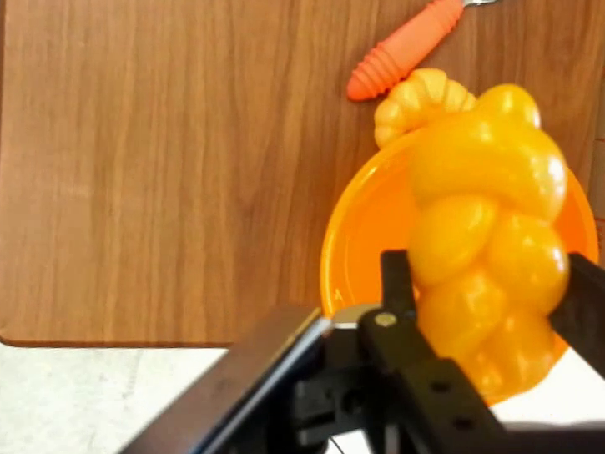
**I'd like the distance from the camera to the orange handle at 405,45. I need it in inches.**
13.0

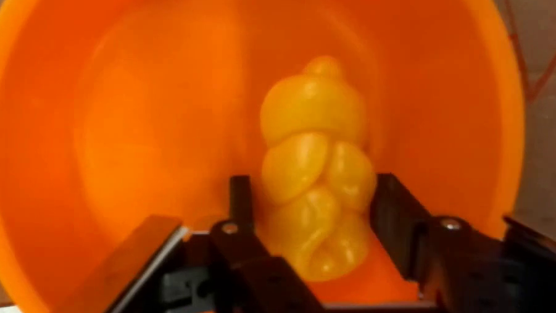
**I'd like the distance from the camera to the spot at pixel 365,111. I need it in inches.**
6.4

